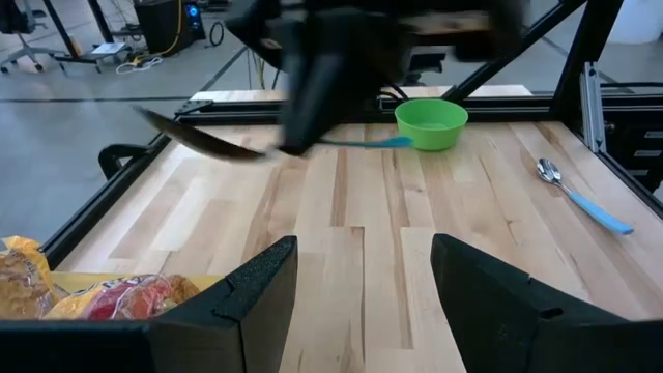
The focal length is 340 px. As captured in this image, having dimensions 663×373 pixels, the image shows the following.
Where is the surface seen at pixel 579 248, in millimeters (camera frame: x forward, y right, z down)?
(378, 279, 66)

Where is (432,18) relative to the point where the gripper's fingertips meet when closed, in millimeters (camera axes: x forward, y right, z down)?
(51, 37, -102)

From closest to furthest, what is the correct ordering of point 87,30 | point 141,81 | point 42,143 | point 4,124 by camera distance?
1. point 42,143
2. point 4,124
3. point 141,81
4. point 87,30

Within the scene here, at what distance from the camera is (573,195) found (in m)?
0.44

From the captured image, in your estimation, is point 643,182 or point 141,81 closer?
point 643,182

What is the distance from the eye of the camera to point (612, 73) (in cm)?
299.9

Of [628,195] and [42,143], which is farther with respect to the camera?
[42,143]

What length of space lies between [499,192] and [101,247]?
0.53 meters

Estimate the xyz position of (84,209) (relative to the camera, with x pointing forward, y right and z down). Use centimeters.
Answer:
(45.1, -33.9, 2.7)

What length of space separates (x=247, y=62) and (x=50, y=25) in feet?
9.71

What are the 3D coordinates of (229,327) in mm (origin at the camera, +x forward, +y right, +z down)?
(56, -17, 23)

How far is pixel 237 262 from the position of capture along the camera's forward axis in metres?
0.39

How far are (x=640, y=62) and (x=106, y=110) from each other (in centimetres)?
504.9

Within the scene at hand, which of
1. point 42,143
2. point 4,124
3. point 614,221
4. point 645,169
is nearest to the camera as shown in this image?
point 614,221

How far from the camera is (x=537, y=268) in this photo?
0.36m

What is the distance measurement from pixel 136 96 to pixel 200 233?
3496 mm

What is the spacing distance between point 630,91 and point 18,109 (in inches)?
174.98

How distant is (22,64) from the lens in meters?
4.28

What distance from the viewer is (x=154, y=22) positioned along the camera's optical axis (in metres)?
4.06

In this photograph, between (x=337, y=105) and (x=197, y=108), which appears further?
(x=197, y=108)

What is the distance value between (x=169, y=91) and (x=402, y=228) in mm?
3541

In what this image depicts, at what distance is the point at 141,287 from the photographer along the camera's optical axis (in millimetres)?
230

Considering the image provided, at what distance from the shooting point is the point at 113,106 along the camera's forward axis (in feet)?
10.30

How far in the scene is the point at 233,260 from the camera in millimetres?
390

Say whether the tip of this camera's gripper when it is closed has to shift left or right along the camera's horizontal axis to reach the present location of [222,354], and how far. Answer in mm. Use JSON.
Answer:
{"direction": "left", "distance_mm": 28}

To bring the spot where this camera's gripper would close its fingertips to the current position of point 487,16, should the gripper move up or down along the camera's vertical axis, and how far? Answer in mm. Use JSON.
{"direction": "up", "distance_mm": 94}

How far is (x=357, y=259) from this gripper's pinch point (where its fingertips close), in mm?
279
